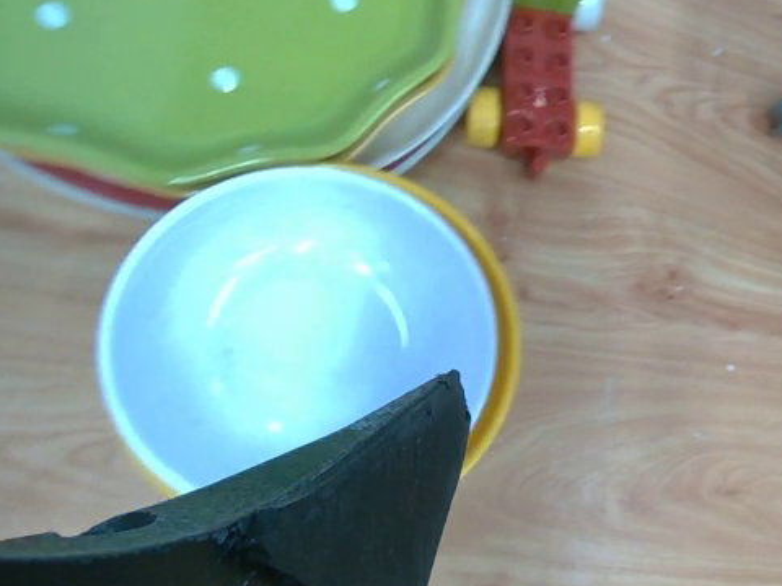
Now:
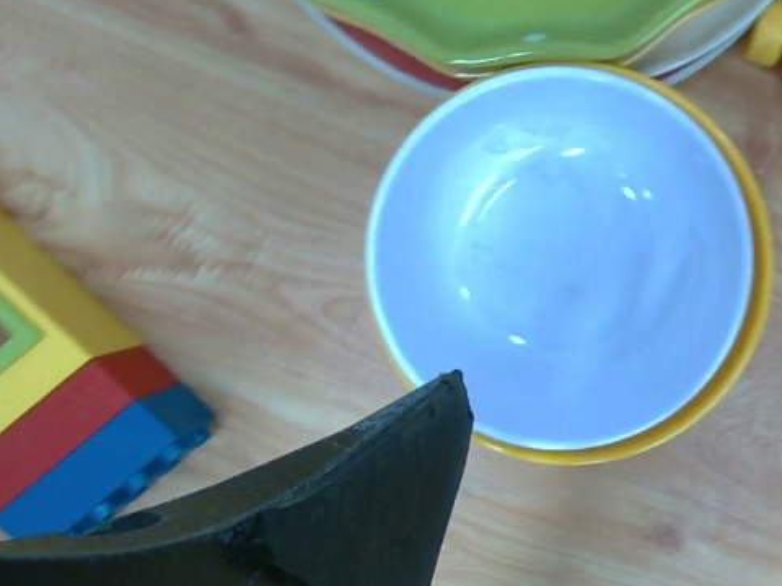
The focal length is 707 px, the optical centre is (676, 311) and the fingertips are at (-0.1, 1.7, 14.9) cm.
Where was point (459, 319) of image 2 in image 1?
[220, 423]
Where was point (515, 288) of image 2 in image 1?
[272, 383]
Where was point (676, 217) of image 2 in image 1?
[418, 288]
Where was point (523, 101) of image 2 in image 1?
[245, 206]
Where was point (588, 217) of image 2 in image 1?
[332, 303]
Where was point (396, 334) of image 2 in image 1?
[154, 450]
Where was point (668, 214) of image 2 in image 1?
[410, 287]
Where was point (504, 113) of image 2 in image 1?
[227, 220]
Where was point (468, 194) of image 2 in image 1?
[205, 303]
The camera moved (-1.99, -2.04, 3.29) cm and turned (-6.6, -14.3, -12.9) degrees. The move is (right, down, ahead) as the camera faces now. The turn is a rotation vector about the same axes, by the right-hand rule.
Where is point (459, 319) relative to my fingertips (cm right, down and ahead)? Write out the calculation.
In image 1: (220, 423)
Lens distortion: small
Corrected for the turn = (220, 423) rotated by (6.6, 14.3, 12.9) degrees = (436, 259)
Shift in y = 259 - 319 = -60 px
Pixels from centre = 259 - 311 = -52 px
Depth = (focal length · move down - pixels from centre · move ahead) / shift = (707 · (-2.04) - (-52) · 3.29) / (-60) = (-1442.28 - (-171.08)) / (-60) = -1271.2 / (-60) = 21.2 cm
Right of the camera = (x - centre x) · depth / focal length = (459 - 676) · 21.2 / 707 = -6.5 cm
Down from the camera = (y - centre y) · depth / focal length = (319 - 311) · 21.2 / 707 = 0.2 cm
From the fingertips = (right, down, depth) - fingertips = (-6.5, 0.2, 21.2) - (-0.1, 1.7, 14.9) = (-6.4, -1.5, 6.3) cm
Would the fingertips close on that exact spot? no
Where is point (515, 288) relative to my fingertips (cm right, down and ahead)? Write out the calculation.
In image 1: (272, 383)
Lens distortion: small
Corrected for the turn = (272, 383) rotated by (6.6, 14.3, 12.9) degrees = (483, 234)
Shift in y = 234 - 288 = -54 px
Pixels from centre = 234 - 311 = -77 px
Depth = (focal length · move down - pixels from centre · move ahead) / shift = (707 · (-2.04) - (-77) · 3.29) / (-54) = (-1442.28 - (-253.33)) / (-54) = -1188.95 / (-54) = 22.0 cm
Right of the camera = (x - centre x) · depth / focal length = (515 - 676) · 22.0 / 707 = -5.0 cm
Down from the camera = (y - centre y) · depth / focal length = (288 - 311) · 22.0 / 707 = -0.7 cm
From the fingertips = (right, down, depth) - fingertips = (-5.0, -0.7, 22.0) - (-0.1, 1.7, 14.9) = (-4.9, -2.4, 7.1) cm
Would the fingertips close on that exact spot? no
